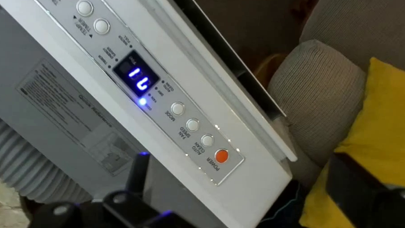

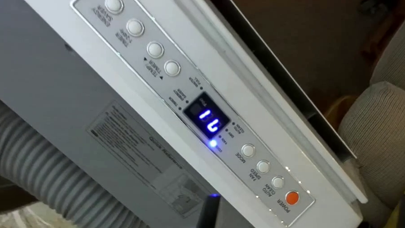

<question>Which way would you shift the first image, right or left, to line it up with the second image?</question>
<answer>right</answer>
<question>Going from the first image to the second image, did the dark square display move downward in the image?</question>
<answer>yes</answer>
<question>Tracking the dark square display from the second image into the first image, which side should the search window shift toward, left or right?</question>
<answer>left</answer>
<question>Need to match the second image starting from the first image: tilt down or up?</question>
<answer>up</answer>
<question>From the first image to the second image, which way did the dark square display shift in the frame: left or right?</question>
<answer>right</answer>
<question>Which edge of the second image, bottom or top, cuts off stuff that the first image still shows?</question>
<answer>bottom</answer>
